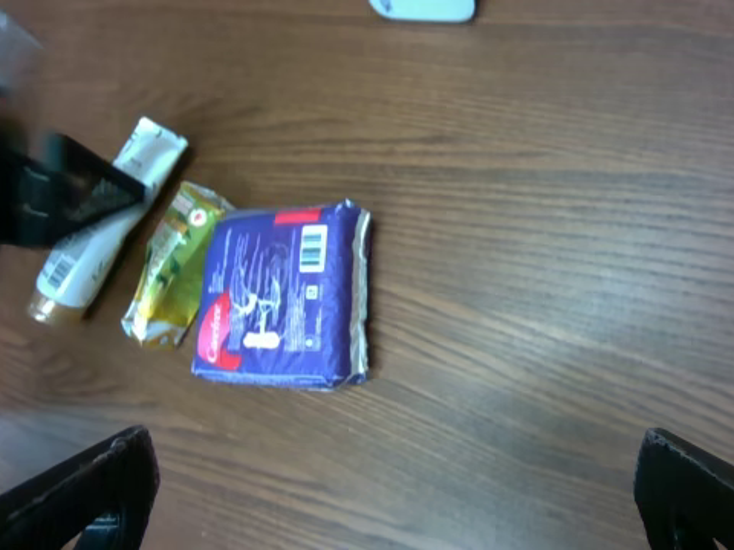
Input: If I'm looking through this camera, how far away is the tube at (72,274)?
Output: The depth is 17.2 inches.
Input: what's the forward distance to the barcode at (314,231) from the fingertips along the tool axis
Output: It's 9.9 inches.
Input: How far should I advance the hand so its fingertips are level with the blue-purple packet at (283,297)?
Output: About 9.1 inches, forward only.
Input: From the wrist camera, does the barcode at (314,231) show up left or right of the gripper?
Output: I'm going with left.
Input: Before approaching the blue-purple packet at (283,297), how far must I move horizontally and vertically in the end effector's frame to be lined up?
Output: The sideways and vertical offset from the gripper's axis to the blue-purple packet at (283,297) is 3.0 inches to the left and 3.4 inches down.
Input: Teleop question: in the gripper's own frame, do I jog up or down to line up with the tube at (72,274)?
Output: In gripper coordinates, pointing straight at the tube at (72,274) requires the gripper to move down.
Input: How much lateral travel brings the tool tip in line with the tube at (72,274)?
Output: It comes to 11.3 inches to the left.
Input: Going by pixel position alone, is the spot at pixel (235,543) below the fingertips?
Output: Yes.
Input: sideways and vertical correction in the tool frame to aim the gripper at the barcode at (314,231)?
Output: To center the barcode at (314,231) on the tool axis, the gripper moves 2.2 inches to the left and 1.8 inches down.
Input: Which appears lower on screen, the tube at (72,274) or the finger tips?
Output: The finger tips are lower in the photo.
